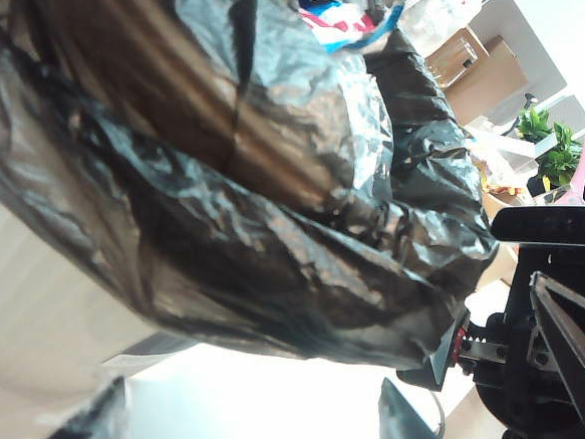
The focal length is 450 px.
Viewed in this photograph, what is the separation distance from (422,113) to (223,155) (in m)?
0.202

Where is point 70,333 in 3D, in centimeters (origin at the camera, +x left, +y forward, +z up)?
(10.0, 20.8, -5.1)

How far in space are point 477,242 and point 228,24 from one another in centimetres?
10.4

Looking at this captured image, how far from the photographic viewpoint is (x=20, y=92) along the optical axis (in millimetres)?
99

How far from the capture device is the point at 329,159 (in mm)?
115

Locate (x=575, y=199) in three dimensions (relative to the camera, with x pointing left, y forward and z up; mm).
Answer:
(-803, 1294, 57)

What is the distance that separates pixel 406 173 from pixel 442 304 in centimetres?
10.7

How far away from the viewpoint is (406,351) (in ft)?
0.442

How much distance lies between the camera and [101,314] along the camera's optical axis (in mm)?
193

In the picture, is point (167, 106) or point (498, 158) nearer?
point (167, 106)

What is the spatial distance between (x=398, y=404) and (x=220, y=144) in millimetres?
65

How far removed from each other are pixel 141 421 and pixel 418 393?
375mm

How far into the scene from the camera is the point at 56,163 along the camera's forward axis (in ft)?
0.325

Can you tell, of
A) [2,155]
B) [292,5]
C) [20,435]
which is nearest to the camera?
[2,155]

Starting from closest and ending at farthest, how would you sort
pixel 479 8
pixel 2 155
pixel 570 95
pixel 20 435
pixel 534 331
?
1. pixel 2 155
2. pixel 534 331
3. pixel 20 435
4. pixel 479 8
5. pixel 570 95

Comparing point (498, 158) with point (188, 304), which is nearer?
point (188, 304)

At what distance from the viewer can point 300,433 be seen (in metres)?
0.416

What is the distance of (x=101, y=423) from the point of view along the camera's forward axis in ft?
0.273

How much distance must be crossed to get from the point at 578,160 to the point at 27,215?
1578 mm

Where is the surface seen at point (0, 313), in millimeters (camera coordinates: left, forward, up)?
(130, 205, -42)

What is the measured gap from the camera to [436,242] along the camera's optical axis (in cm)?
13.6

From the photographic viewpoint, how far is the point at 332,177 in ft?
0.378
